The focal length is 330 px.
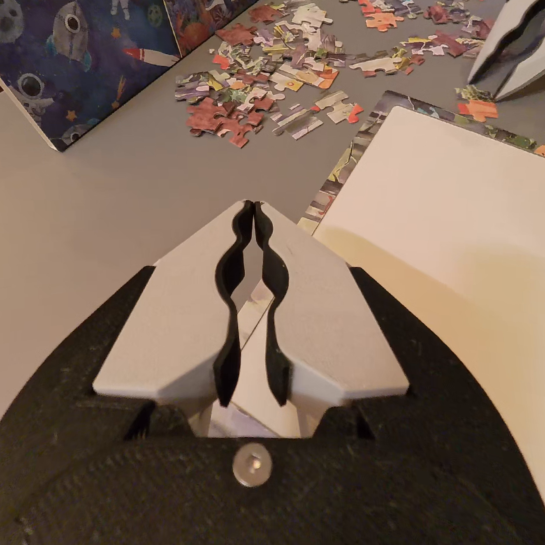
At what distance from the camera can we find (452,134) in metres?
0.27

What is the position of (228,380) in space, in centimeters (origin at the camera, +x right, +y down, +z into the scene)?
(-1.0, 2.3, 7.4)

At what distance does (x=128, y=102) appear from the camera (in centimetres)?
27.7

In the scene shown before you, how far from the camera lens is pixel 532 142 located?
26.9cm

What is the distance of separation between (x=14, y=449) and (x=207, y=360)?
35mm

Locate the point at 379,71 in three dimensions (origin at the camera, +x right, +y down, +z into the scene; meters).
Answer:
(0.102, -0.193, 0.303)

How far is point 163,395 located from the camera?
6.6cm

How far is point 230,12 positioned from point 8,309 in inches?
13.60

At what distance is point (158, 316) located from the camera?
8.1cm

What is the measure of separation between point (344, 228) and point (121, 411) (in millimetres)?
194

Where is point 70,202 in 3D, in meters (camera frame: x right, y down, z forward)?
(-0.148, -0.052, 0.232)

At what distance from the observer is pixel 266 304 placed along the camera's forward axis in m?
0.21

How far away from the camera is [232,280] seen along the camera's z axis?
105mm

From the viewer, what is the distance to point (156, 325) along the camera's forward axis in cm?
7.8

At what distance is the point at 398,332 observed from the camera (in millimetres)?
80

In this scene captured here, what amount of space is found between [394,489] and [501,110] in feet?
1.12
